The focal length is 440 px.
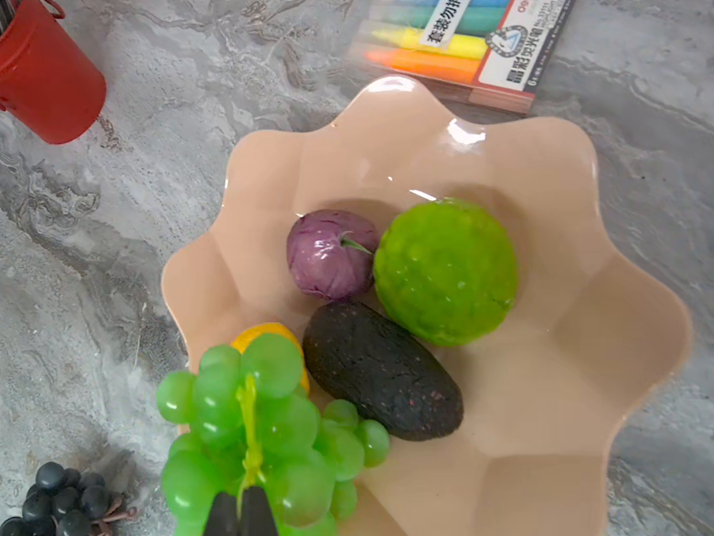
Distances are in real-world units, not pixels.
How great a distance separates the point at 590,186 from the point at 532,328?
0.243ft

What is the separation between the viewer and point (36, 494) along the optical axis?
0.242 meters

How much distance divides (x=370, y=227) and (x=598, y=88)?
0.598 ft

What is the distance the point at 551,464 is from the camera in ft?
0.779

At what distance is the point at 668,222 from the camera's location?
314 mm

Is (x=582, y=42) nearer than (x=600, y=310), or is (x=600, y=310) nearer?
(x=600, y=310)

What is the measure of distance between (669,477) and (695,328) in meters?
0.074

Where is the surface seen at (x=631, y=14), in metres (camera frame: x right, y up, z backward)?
(0.174, 0.159, -0.357)

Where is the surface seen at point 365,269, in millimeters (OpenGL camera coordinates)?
(2, -1, -270)

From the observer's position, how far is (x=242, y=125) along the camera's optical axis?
369mm

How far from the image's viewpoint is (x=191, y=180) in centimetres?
35.8

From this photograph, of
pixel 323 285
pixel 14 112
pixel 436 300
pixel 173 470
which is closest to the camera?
pixel 173 470

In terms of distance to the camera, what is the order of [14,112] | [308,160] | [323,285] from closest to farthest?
[323,285] → [308,160] → [14,112]

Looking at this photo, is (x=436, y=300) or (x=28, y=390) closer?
(x=436, y=300)

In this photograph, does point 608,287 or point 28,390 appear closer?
point 608,287

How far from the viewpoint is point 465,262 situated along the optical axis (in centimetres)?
23.9

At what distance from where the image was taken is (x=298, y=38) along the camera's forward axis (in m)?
0.390

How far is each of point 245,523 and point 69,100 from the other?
424 mm

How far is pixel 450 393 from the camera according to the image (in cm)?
24.9

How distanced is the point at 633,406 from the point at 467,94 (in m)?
0.207

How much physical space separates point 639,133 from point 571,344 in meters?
0.149

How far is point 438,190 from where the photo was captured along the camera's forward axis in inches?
11.98

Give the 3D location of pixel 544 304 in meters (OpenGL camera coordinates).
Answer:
(0.095, -0.018, -0.278)
